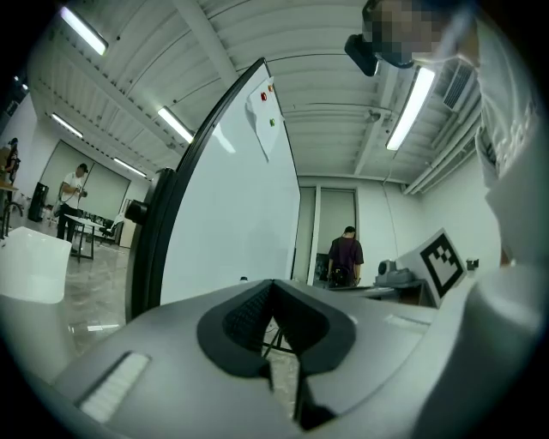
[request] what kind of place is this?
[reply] it looks like an indoor office or lab with white walls and long ceiling lights.
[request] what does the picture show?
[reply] a fisheye view over a gripper with black jaws, with a whiteboard in the middle and several people around a brightly lit room.
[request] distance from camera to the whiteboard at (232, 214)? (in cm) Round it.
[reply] 25
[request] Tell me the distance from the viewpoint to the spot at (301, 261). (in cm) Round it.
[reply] 214
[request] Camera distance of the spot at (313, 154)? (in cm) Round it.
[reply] 203
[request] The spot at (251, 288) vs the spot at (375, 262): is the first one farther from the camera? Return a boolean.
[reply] false
